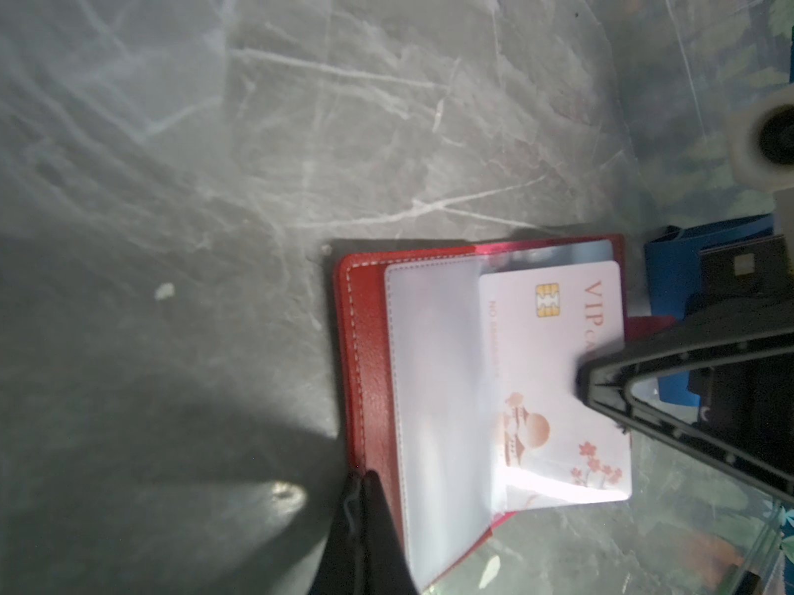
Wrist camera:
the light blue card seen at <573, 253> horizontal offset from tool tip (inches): right by 3.1
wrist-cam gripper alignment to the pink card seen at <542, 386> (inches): right by 2.5, then up by 0.2
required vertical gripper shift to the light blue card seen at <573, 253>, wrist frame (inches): up by 1.7
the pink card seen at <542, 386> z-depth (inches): 4.8
